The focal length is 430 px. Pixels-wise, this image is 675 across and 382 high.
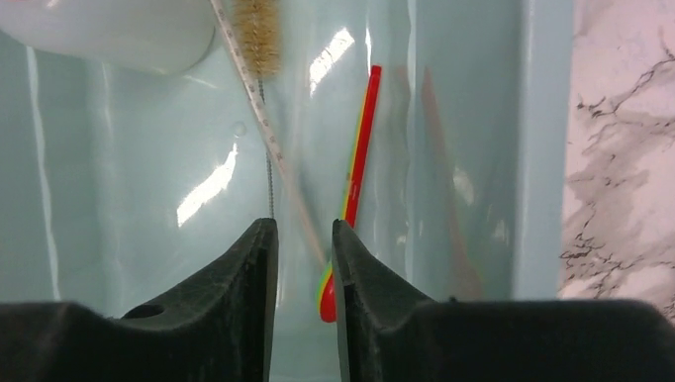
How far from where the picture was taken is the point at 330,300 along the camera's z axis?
25.0cm

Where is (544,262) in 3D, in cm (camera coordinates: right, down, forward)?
(4.9, 1.7, 10.4)

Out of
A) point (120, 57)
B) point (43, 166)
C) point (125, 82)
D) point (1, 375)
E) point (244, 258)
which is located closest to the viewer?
point (1, 375)

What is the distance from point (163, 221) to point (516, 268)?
0.664 ft

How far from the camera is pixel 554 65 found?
9.5cm

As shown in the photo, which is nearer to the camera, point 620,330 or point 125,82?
point 620,330

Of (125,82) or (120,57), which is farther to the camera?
(125,82)

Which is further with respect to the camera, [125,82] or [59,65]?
[125,82]

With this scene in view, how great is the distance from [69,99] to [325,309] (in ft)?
0.59

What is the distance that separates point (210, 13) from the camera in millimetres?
215

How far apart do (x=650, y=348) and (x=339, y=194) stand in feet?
0.69

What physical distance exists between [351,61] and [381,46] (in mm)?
18

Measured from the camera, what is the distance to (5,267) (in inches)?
7.14

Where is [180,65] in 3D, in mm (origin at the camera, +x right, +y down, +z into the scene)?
(-82, -66, 219)

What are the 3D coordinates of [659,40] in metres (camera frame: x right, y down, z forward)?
(0.174, -0.082, 0.234)

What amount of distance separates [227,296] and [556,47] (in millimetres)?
87

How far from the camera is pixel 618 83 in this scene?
23.8 centimetres

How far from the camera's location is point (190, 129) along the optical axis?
23.7 cm

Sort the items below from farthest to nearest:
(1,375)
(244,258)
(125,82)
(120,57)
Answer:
(125,82), (120,57), (244,258), (1,375)

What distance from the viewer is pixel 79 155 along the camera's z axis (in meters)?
0.22

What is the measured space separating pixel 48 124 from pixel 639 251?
0.33 m

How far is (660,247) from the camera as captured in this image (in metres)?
0.26

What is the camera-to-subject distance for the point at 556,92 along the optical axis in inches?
3.78
